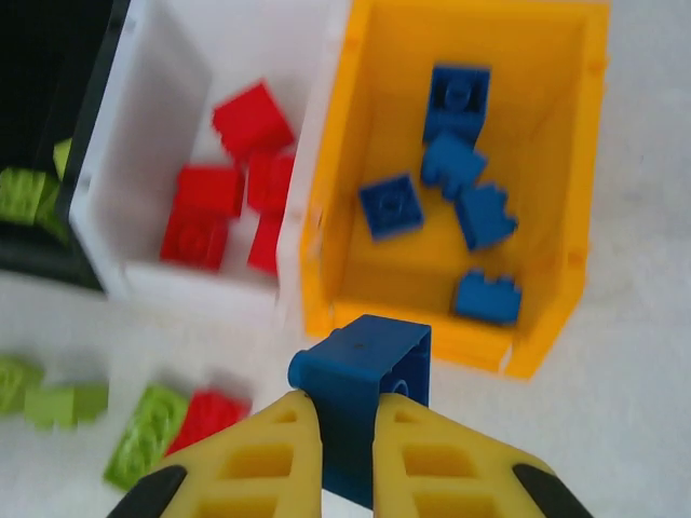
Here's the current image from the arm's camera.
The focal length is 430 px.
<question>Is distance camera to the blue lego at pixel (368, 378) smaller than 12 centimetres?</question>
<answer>yes</answer>
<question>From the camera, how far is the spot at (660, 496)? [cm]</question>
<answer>about 22.4 centimetres</answer>
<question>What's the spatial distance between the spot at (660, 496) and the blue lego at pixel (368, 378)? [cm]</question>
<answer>about 24.0 centimetres</answer>
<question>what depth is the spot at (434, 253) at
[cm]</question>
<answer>about 25.8 centimetres</answer>
